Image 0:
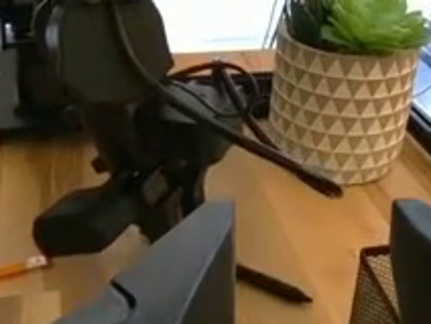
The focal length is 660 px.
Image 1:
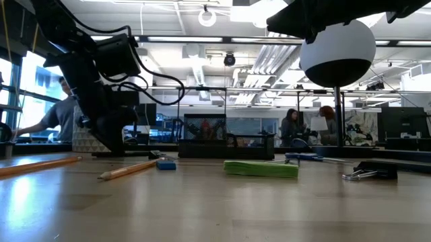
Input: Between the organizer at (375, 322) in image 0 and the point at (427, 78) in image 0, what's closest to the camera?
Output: the organizer at (375, 322) in image 0
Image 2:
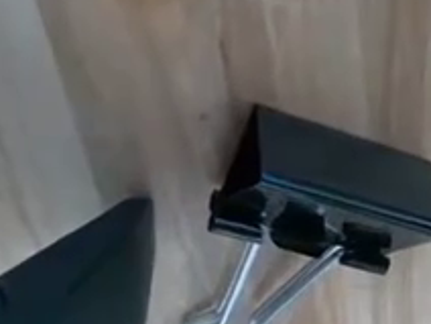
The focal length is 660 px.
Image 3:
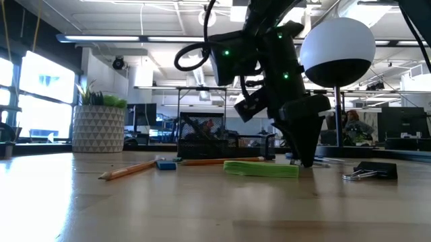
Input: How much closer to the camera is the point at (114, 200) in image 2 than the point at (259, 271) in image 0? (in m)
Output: 0.379 metres
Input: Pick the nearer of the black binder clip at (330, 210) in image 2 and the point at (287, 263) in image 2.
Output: the black binder clip at (330, 210) in image 2
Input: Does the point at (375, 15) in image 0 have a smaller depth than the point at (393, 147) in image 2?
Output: no
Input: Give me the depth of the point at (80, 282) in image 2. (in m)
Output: about 0.077 metres
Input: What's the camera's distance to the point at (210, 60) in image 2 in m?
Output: about 0.093 metres
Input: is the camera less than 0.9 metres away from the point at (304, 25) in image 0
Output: yes
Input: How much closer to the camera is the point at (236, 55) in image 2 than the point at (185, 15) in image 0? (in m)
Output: 2.949 metres
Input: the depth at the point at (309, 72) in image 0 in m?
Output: about 0.548 metres
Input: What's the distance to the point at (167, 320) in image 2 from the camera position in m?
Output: about 0.126 metres
